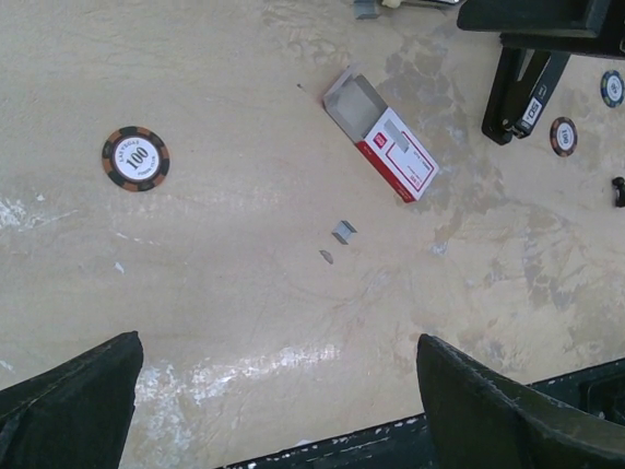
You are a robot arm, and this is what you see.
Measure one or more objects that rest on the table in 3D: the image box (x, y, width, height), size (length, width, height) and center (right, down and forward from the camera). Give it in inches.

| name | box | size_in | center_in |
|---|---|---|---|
| red and white box | [323, 67, 115, 135] | [4.2, 1.7, 0.6] | [2.0, -2.9, 14.6] |

